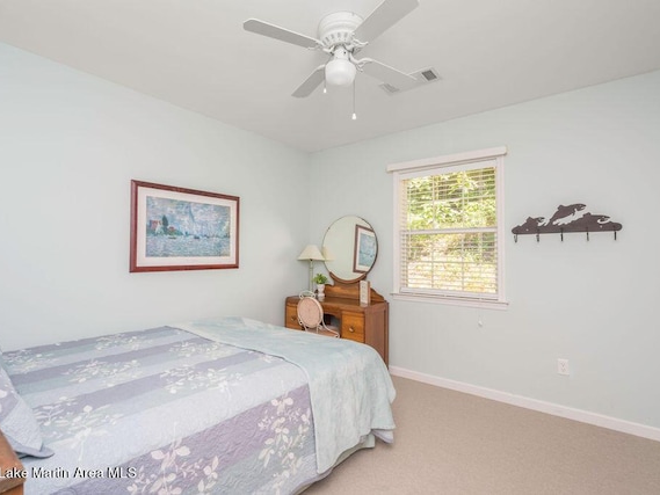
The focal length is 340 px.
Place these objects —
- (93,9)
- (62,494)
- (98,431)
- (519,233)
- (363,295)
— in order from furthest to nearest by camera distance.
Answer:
(363,295)
(519,233)
(93,9)
(98,431)
(62,494)

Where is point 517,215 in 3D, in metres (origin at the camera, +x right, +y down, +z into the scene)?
(1.64, -0.28, 3.02)

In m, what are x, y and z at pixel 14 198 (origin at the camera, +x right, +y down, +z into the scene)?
(-2.06, -0.32, 2.14)

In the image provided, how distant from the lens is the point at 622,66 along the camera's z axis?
2438 mm

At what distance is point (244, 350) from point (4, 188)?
1857mm

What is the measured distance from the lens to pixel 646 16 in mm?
1934

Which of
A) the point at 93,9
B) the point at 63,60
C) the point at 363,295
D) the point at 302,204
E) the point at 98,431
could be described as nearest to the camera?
the point at 98,431

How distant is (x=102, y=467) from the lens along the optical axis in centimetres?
108

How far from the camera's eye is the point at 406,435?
244cm

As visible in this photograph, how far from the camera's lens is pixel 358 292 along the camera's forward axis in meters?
3.83

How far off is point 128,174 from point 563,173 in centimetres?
353

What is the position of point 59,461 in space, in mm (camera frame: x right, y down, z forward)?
(-843, 669, 1028)

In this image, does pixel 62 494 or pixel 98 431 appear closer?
pixel 62 494

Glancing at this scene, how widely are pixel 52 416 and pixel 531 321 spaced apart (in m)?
3.23

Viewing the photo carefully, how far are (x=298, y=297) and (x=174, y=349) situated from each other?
74.6 inches

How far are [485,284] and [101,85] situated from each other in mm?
3607

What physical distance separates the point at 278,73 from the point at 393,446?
273 centimetres

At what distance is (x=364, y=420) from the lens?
6.87 ft

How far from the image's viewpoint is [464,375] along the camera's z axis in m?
3.24

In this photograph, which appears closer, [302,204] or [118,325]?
[118,325]

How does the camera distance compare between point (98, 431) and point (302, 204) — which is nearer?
point (98, 431)

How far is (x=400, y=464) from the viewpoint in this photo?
2101 millimetres

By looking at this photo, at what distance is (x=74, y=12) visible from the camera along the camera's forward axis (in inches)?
72.8
